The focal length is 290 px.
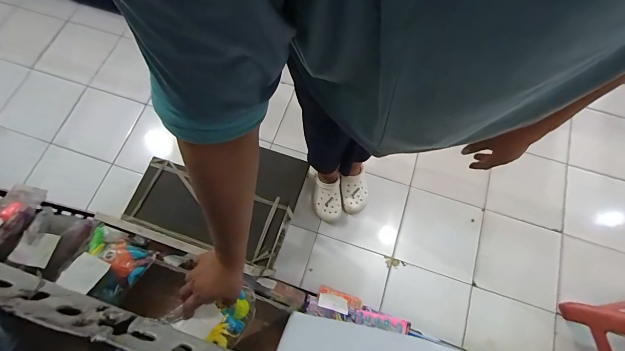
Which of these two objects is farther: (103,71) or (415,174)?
(103,71)

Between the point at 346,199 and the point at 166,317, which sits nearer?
the point at 166,317

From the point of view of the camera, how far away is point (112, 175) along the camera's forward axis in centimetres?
117.2

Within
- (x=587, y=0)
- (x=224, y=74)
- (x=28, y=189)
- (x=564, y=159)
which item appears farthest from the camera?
(x=564, y=159)

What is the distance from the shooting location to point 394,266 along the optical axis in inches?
43.08

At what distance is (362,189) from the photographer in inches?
44.30

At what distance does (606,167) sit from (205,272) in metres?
1.581

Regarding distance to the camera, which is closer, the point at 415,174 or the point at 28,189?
the point at 28,189

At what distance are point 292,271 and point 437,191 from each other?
25.52 inches

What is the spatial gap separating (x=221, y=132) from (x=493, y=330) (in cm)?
116.5

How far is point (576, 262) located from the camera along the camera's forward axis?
1.086 m

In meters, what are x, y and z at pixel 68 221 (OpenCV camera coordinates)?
(-0.458, 0.087, 0.554)

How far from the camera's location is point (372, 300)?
3.434 ft

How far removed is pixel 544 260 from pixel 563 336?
255mm

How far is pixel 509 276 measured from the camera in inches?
43.69

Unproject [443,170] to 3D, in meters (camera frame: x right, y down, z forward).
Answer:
(0.523, -0.019, 1.177)

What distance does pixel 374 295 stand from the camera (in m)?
1.052

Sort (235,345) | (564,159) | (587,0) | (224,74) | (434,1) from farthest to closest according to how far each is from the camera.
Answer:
(564,159), (235,345), (224,74), (434,1), (587,0)

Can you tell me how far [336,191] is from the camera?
3.628 ft

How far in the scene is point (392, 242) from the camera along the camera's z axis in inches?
44.32

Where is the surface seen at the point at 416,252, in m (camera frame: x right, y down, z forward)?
(0.394, 0.291, 1.113)

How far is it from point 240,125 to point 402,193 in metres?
0.992

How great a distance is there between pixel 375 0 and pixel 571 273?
53.30 inches
